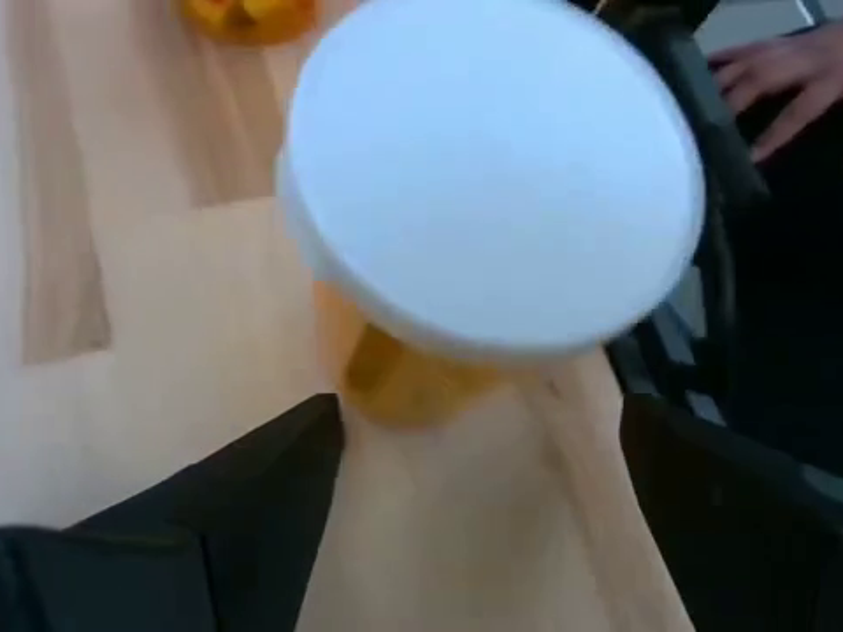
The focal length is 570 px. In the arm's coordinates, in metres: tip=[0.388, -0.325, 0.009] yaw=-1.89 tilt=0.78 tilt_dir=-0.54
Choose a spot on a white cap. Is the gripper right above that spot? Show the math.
White cap: pixel (497, 176)
Going straight down, the gripper lands at: (475, 429)
Offset right in the picture ≈ -0.014 m (as if seen from straight overhead; perspective puts the point's pixel right of the landing spot)
Offset up in the picture ≈ 0.014 m
Picture right, in the arm's axes = (cos(yaw), sin(yaw)) = (cos(-1.89), sin(-1.89)) = (-0.314, -0.949)
Picture up, in the arm's axes = (-sin(yaw), cos(yaw)) = (0.949, -0.314)
Move = offset right * picture right + offset up * picture up = -0.014 * (-0.314, -0.949) + 0.014 * (0.949, -0.314) = (0.018, 0.009) m
Target = tip + move = (0.388, -0.325) + (0.018, 0.009) = (0.406, -0.316) m
Distance to move = sqrt(0.018^2 + 0.009^2) = 0.02012 m
Lined up (within 0.02 m)? 0.02012 >= 0.02, so no
